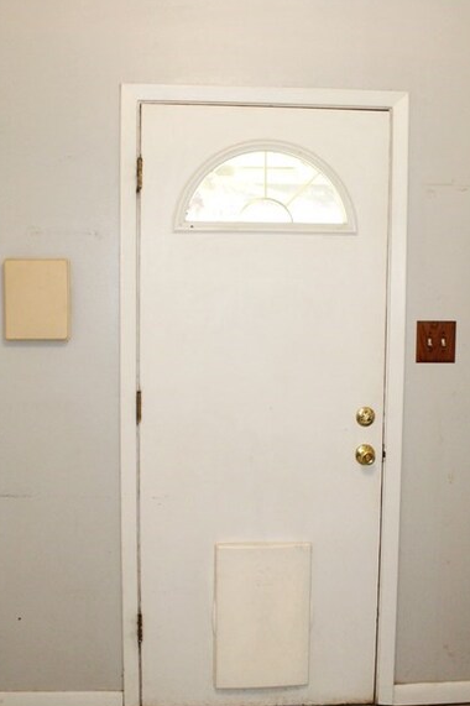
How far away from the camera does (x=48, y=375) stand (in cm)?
259

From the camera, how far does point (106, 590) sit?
2.64 meters

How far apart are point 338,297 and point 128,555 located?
3.64ft

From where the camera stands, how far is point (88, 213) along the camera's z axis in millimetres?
2549

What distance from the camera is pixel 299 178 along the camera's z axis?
8.41 ft

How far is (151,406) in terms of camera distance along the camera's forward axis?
260 cm

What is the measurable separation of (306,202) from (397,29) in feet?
2.09

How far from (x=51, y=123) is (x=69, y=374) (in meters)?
0.80

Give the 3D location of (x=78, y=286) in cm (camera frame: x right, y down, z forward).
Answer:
(-51, -22, 256)

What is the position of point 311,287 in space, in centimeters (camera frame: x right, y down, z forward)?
(25, -22, 258)

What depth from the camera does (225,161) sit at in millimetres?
2550

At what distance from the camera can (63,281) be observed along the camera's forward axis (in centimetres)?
252

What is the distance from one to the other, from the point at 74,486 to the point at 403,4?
6.28 ft

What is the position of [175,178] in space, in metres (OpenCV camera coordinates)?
(-0.19, -0.56, 2.54)

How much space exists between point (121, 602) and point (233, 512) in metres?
0.48

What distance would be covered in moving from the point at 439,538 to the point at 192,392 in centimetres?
99

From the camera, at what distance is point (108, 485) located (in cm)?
262

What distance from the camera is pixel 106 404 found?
8.53ft
